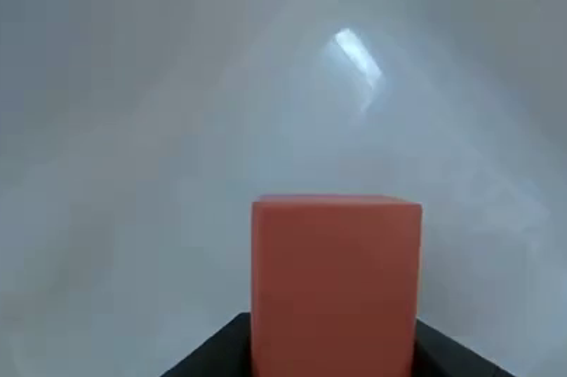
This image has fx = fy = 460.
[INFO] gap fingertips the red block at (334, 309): 3.1 cm
